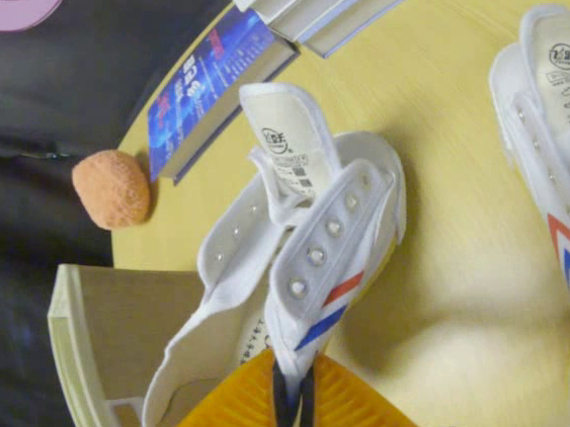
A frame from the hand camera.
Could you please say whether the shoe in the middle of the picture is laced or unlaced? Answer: Unlaced, with empty eyelets.
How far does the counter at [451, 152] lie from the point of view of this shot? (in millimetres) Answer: 205 millimeters
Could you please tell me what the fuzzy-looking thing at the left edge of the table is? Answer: It is a small, rounded orange object with a soft, spongy look.
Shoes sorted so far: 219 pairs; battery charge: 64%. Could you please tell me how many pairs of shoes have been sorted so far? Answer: So far, 219 pairs of shoes have been sorted.
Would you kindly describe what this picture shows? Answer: An orange gripper is at a white shoe with red and blue stripes on a yellow table, with another similar shoe, some books, an open box and a small orange object around it.
